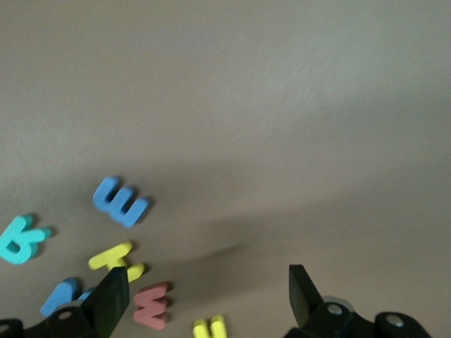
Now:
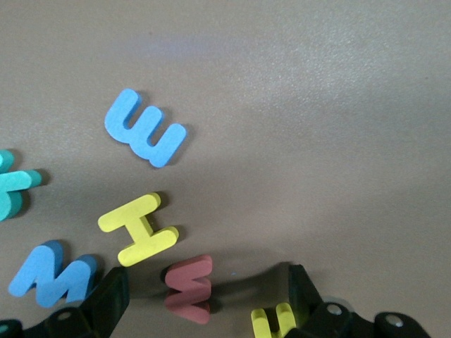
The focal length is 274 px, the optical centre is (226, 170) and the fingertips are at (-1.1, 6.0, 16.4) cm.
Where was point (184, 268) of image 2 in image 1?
[147, 292]
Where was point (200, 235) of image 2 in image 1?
[159, 269]
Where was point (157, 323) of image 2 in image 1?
[129, 329]
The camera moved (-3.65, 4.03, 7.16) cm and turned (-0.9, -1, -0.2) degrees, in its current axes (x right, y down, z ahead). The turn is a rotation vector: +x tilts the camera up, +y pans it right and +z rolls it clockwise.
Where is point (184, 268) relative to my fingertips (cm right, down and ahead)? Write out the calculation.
In image 1: (147, 292)
Lens distortion: small
With the camera's turn undone = (147, 292) rotated by (0.9, 1, 0.2) degrees = (152, 286)
Parallax in x = 152 - 184 = -32 px
Pixels from centre = 152 - 226 = -74 px
Depth = (focal length · move right - pixels from centre · move ahead) / parallax = (274 · (-3.65) - (-74) · 7.16) / (-32) = (-1000.1 - (-529.84)) / (-32) = -470.26 / (-32) = 14.7 cm
Right of the camera = (x - centre x) · depth / focal length = (184 - 226) · 14.7 / 274 = -2.3 cm
Down from the camera = (y - centre y) · depth / focal length = (268 - 170) · 14.7 / 274 = 5.3 cm
Offset = (right, down, depth) - fingertips = (-2.3, 5.3, 14.7) - (-1.1, 6.0, 16.4) = (-1.2, -0.7, -1.7) cm
Is that point where the fingertips would close? yes
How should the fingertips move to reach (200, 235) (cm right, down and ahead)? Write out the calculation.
In image 1: (159, 269)
Lens distortion: small
With the camera's turn undone = (159, 269) rotated by (0.9, 1, 0.2) degrees = (164, 264)
Parallax in x = 164 - 200 = -36 px
Pixels from centre = 164 - 226 = -62 px
Depth = (focal length · move right - pixels from centre · move ahead) / parallax = (274 · (-3.65) - (-62) · 7.16) / (-36) = (-1000.1 - (-443.92)) / (-36) = -556.18 / (-36) = 15.4 cm
Right of the camera = (x - centre x) · depth / focal length = (200 - 226) · 15.4 / 274 = -1.5 cm
Down from the camera = (y - centre y) · depth / focal length = (235 - 170) · 15.4 / 274 = 3.7 cm
Offset = (right, down, depth) - fingertips = (-1.5, 3.7, 15.4) - (-1.1, 6.0, 16.4) = (-0.4, -2.3, -1.0) cm
Is that point where the fingertips would close? no
